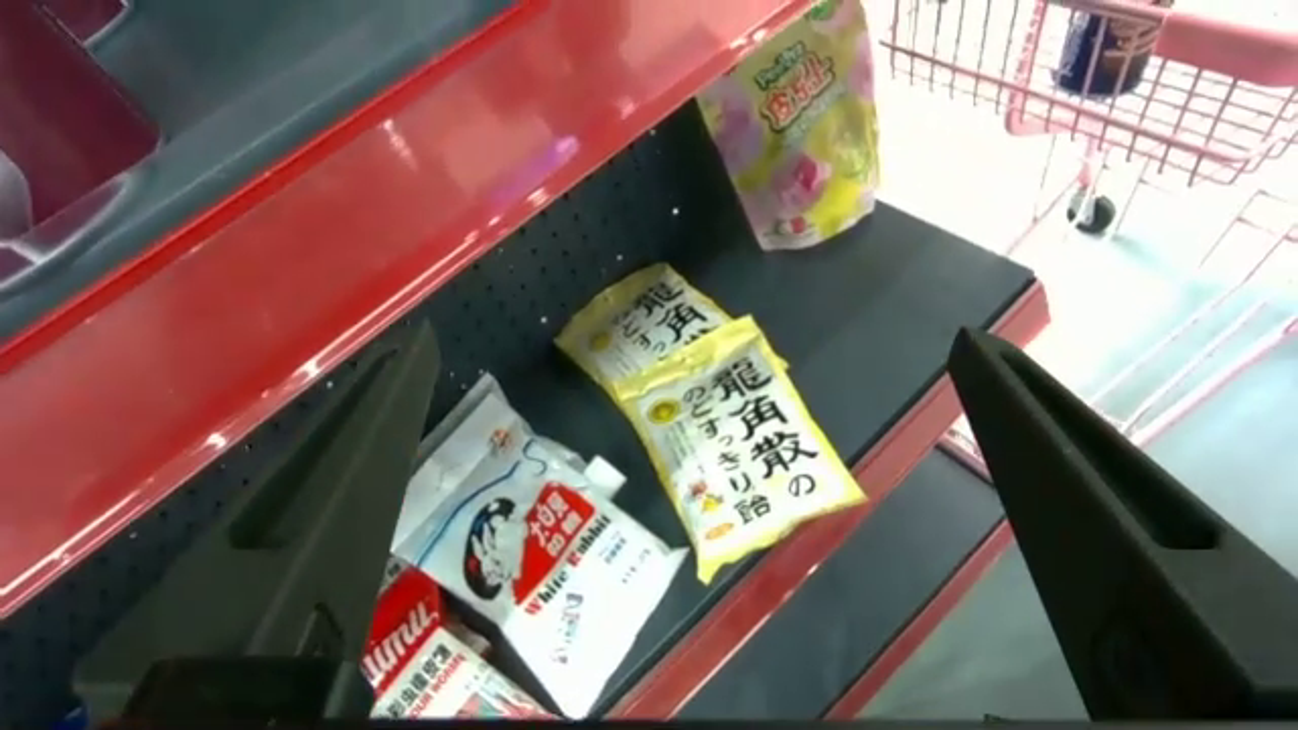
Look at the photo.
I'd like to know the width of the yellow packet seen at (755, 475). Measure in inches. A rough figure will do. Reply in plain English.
It measures about 5in.
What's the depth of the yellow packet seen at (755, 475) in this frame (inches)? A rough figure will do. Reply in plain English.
Roughly 20in from the viewpoint.
